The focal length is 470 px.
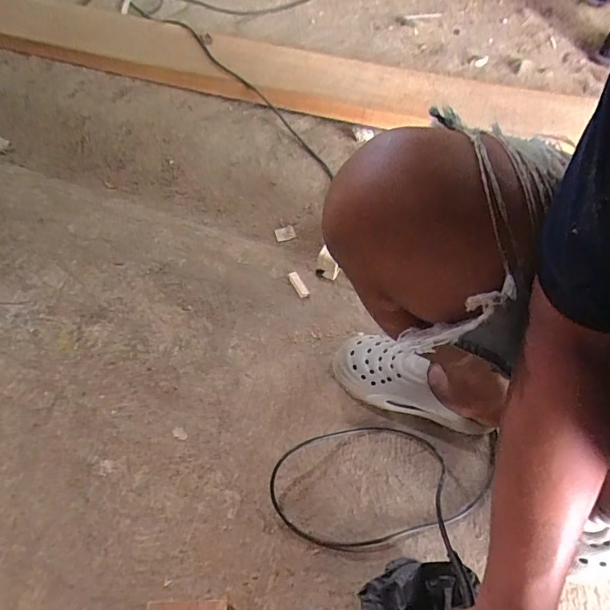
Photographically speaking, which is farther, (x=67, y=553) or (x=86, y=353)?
(x=86, y=353)

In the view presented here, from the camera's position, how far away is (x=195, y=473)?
69.4 centimetres

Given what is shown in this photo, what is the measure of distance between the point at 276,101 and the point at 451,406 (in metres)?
0.975

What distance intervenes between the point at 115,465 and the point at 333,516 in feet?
1.110

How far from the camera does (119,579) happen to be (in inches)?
23.60

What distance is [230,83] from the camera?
1.335 meters

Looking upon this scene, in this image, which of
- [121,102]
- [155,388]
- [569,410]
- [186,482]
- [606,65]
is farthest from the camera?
[606,65]

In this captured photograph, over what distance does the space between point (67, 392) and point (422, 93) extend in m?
1.124

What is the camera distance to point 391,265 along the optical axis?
399 mm

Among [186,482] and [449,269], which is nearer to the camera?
[449,269]

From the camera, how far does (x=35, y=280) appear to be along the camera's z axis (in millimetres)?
919

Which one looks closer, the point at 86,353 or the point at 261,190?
the point at 86,353

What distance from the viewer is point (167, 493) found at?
67.3 cm

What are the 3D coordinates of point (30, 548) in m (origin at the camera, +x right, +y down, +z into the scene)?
(-0.378, 0.336, 0.623)

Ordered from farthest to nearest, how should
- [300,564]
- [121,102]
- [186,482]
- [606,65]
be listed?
[606,65]
[121,102]
[186,482]
[300,564]

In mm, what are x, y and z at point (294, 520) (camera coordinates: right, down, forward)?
(-15, 310, 653)

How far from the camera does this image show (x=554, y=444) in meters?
0.353

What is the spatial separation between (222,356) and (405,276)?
50.2 centimetres

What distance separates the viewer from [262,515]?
654 millimetres

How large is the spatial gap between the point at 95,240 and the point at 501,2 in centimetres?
167.9

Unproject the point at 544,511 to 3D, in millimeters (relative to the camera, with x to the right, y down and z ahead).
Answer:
(190, 164, 360)

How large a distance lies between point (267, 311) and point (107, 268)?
0.349m

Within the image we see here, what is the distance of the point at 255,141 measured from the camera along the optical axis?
4.054 ft
